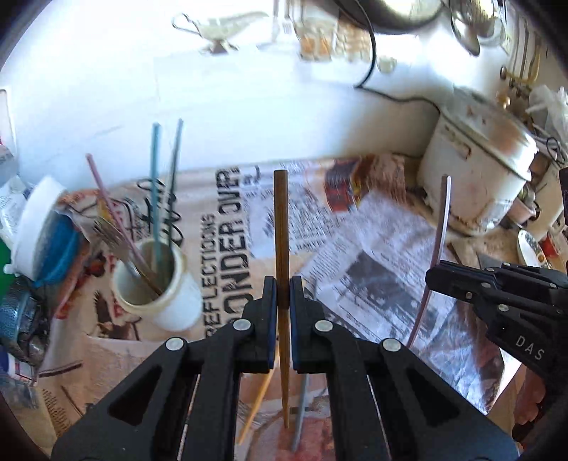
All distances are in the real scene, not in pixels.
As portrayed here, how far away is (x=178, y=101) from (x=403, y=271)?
44.3 centimetres

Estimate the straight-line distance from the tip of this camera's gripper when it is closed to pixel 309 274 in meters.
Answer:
0.181

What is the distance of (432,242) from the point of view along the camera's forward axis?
346 mm

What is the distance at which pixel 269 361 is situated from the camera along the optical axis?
67 mm

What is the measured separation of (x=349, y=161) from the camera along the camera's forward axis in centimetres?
41.8

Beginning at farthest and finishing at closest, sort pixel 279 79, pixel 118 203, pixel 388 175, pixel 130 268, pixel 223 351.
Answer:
pixel 388 175 > pixel 118 203 > pixel 279 79 > pixel 130 268 > pixel 223 351

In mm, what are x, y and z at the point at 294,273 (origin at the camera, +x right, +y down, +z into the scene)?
(14, 64, 305)

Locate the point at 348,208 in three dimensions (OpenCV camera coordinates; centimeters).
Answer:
(12.0, -3.8, 39.4)

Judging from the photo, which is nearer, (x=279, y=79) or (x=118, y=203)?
(x=279, y=79)

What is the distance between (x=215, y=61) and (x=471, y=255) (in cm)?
56.1

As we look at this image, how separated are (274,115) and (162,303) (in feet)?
1.044

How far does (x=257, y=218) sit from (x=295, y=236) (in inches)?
2.89

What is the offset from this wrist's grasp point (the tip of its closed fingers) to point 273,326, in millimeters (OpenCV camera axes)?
(-4, 4, -50)

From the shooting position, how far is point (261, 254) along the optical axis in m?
0.323

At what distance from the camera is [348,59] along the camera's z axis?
0.269m

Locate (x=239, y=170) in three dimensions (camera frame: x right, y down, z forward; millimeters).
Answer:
(-78, -100, 361)

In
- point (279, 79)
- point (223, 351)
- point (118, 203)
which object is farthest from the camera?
point (118, 203)

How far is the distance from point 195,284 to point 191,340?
7.4 centimetres

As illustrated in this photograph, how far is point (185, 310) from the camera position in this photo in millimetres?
217

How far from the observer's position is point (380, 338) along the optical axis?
0.244 m

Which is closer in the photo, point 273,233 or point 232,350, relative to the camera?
point 232,350

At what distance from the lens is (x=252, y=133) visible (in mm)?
346

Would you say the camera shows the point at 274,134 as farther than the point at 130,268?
Yes

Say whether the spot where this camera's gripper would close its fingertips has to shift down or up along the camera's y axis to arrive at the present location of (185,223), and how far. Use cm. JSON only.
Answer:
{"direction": "up", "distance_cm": 4.4}

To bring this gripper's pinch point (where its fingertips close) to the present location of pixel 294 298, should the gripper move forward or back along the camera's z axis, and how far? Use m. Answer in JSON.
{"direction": "back", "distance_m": 0.033}

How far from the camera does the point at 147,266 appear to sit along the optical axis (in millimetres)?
213

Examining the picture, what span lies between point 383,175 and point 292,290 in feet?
1.323
